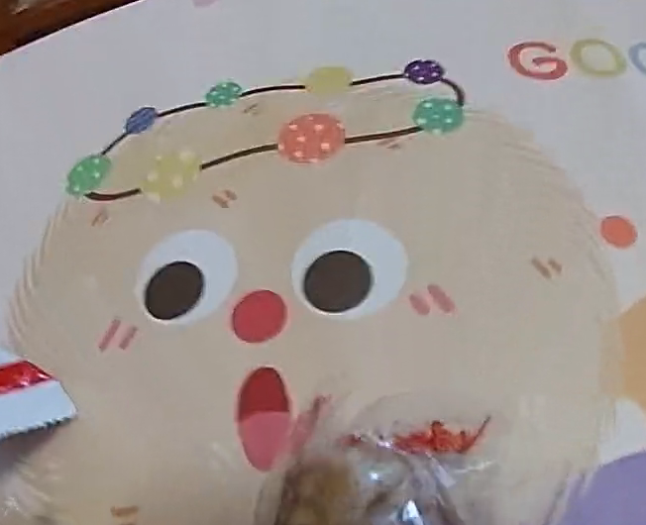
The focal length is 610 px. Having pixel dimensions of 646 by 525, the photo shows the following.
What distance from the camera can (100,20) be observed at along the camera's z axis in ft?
0.798

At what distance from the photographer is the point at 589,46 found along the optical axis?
188mm

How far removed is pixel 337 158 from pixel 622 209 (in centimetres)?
8.1

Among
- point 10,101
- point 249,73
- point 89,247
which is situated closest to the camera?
point 89,247

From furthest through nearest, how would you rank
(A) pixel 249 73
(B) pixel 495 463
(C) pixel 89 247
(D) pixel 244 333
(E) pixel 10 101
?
(E) pixel 10 101 > (A) pixel 249 73 > (C) pixel 89 247 > (D) pixel 244 333 > (B) pixel 495 463

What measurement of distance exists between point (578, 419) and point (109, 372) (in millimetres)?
118

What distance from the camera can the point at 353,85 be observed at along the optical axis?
19.0cm

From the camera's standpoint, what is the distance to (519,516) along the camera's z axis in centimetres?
11.6

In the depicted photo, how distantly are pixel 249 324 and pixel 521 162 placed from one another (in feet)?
0.286

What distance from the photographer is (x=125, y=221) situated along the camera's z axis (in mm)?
177

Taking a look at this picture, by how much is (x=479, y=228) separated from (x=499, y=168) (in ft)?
0.071

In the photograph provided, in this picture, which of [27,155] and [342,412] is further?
[27,155]

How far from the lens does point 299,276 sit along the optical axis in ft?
0.512

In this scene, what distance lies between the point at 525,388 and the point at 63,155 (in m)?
0.169

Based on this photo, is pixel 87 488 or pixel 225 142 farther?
pixel 225 142

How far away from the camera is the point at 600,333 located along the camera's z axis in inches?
5.31

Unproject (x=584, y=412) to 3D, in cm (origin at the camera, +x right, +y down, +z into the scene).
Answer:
(6.0, 3.2, 12.6)

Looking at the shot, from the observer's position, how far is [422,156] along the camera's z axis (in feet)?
0.558

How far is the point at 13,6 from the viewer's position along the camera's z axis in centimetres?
91.5

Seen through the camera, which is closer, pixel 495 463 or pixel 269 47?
pixel 495 463

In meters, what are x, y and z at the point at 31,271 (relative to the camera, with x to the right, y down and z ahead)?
(-0.091, -0.001, 0.176)

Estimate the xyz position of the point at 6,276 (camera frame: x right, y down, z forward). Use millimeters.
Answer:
(-102, 0, 178)
